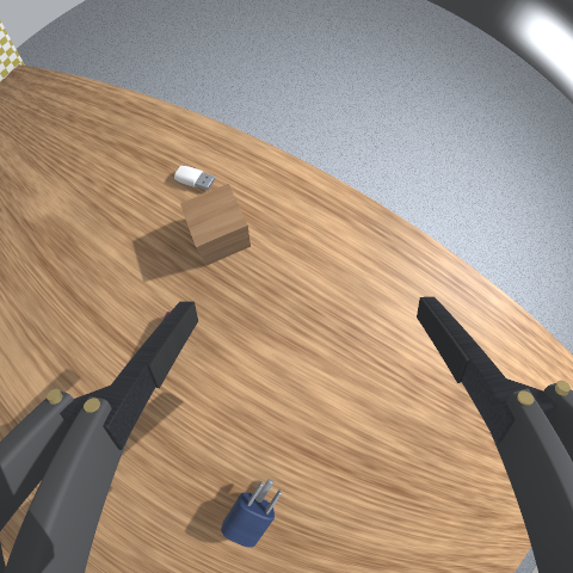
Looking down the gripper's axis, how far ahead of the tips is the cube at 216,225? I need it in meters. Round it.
Looks like 0.07 m.

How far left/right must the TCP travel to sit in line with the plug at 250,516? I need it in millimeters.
Just about 34 mm left.

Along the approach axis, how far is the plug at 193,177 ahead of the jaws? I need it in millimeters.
I'd say 125 mm.

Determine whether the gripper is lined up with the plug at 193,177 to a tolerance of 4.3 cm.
nope

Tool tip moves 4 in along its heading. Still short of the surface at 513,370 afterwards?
nope

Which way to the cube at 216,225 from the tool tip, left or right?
From what I can see, left.

